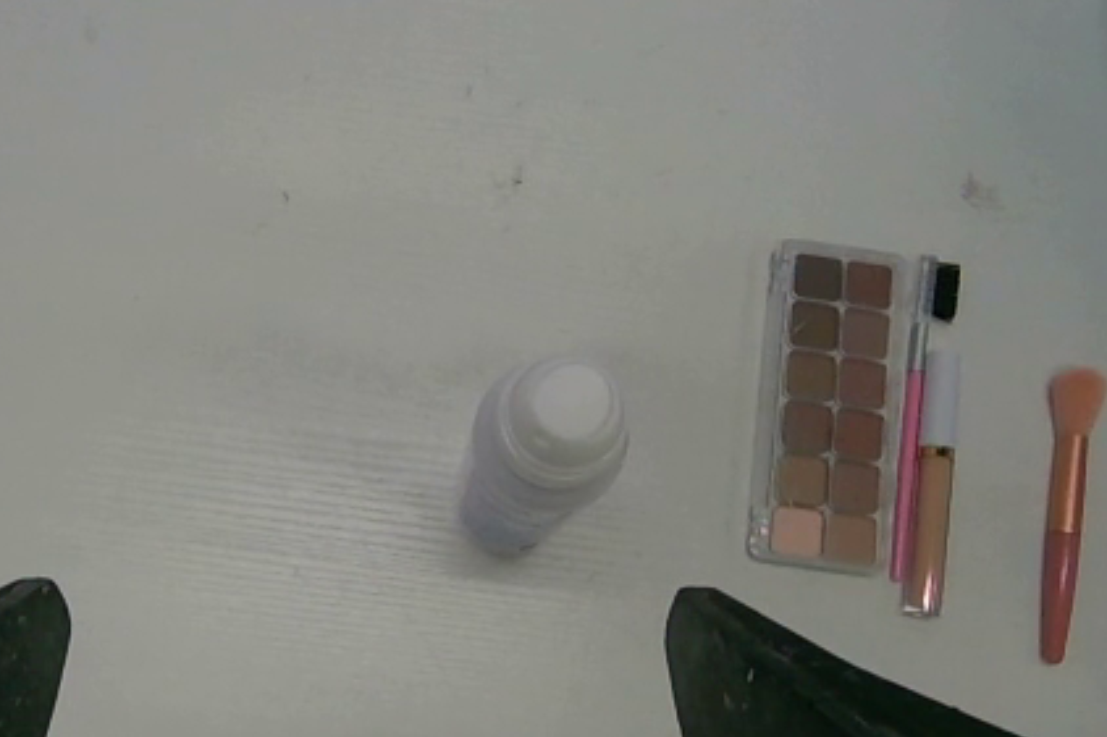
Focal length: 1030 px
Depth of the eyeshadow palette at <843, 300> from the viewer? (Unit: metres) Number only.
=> 0.412
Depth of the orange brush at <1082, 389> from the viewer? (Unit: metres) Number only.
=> 0.404
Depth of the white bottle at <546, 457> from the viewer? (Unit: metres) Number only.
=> 0.251
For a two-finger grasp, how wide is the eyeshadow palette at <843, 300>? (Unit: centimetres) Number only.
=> 5.4
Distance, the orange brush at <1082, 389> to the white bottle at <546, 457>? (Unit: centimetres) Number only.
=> 28.2
